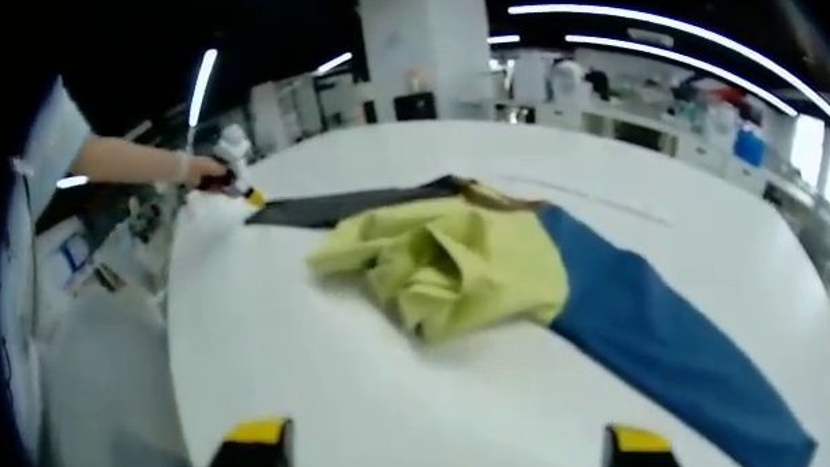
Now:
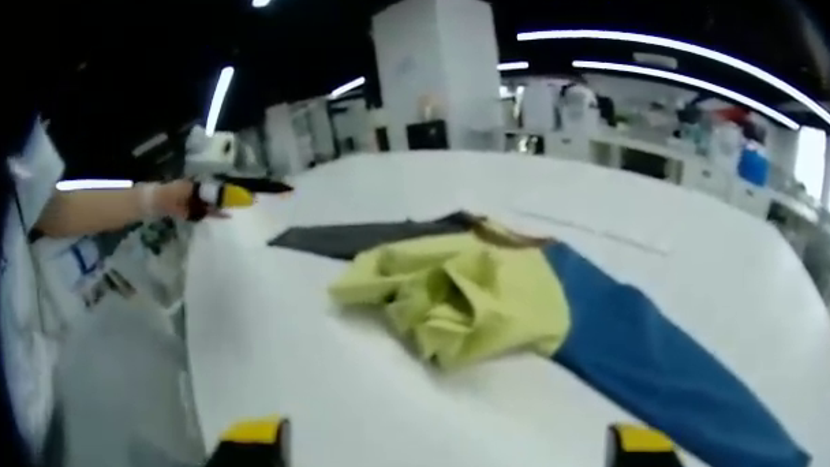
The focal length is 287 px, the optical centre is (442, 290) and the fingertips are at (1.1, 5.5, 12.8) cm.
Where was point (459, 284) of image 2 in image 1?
[446, 246]
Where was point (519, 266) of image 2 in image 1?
[511, 229]
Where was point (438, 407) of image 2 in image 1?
[426, 383]
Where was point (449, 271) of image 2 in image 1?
[435, 231]
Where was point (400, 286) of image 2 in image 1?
[381, 250]
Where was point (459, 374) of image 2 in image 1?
[447, 345]
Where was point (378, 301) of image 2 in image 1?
[359, 267]
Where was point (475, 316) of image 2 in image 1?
[463, 280]
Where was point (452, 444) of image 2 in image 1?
[440, 425]
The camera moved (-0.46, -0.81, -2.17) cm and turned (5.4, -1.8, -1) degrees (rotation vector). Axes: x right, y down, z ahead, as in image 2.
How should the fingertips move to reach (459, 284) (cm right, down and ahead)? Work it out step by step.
In image 1: (446, 246)
Lens distortion: too large to triangulate
Depth ≈ 22.2 cm
Right of the camera = (x − centre x) × depth ÷ focal length = (459 − 442) × 22.2 ÷ 287 = 1.3 cm
Down from the camera = (y − centre y) × depth ÷ focal length = (284 − 290) × 22.2 ÷ 287 = -0.5 cm
Offset = (right, down, depth) − fingertips = (1.3, -0.5, 22.2) − (1.1, 5.5, 12.8) = (0.2, -6.0, 9.4) cm
Between the fingers? no
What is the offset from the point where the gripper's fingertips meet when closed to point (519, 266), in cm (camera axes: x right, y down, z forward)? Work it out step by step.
In image 1: (511, 229)
Lens distortion: small
With the camera's turn undone = (511, 229) rotated by (-5.4, 1.8, 1) degrees = (520, 258)
Parallax in y = 258 − 266 = -8 px, too small to triangulate
Depth ≈ 33.7 cm
Right of the camera ≈ 9.2 cm
Down from the camera ≈ -2.8 cm
Offset = (right, down, depth) − fingertips = (9.2, -2.8, 33.7) − (1.1, 5.5, 12.8) = (8.1, -8.3, 20.9) cm
Between the fingers? no
